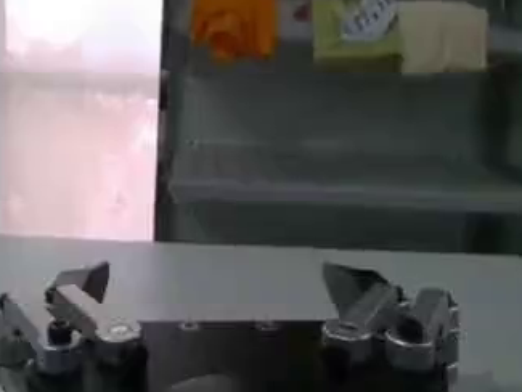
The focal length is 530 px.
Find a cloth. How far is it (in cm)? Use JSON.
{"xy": [233, 10], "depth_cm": 112.1}
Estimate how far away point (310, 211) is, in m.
1.56
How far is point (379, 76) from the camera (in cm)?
153.0
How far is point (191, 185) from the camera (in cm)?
118.7
